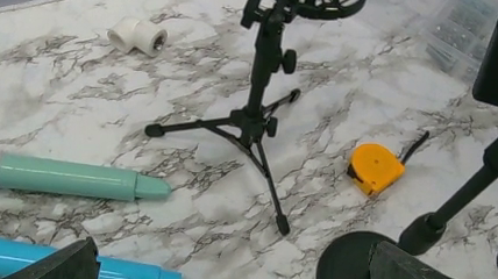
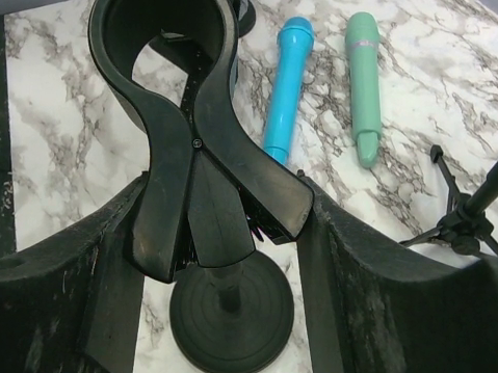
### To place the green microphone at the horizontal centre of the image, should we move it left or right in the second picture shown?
left

